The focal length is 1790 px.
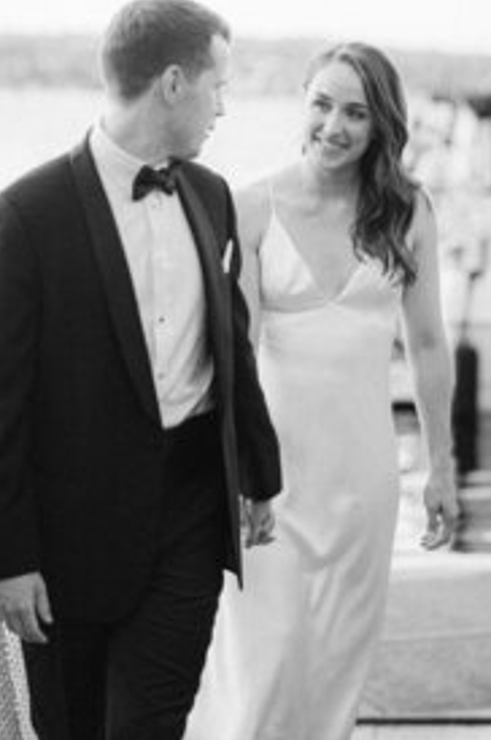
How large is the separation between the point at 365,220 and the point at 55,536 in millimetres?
1277

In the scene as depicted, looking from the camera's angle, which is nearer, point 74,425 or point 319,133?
point 74,425

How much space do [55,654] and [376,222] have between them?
1305 mm

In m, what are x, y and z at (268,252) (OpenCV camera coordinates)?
(0.05, -0.27, 4.06)

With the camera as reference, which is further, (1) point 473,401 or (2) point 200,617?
(1) point 473,401

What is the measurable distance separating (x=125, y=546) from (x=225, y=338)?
0.41m

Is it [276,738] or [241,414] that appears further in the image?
[276,738]

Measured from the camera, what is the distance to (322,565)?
405 centimetres

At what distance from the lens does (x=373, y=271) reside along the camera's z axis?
13.2 feet

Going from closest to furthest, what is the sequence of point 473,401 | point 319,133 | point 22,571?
point 22,571 < point 319,133 < point 473,401

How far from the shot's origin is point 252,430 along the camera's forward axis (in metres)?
3.42

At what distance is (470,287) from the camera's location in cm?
2026

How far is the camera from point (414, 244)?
4.11m

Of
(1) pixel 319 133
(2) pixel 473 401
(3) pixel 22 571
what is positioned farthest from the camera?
(2) pixel 473 401

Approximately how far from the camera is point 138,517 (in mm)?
3095

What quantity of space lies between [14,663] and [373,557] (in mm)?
834

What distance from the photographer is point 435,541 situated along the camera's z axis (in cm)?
433

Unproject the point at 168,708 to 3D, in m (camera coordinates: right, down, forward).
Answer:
(-0.13, 0.59, 3.17)

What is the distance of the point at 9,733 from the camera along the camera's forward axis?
3.94m

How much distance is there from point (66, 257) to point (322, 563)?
1285mm

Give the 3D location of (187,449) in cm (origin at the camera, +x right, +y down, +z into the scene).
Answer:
(-10, 14, 321)

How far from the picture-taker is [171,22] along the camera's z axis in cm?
307

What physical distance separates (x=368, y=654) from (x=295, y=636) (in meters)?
0.19
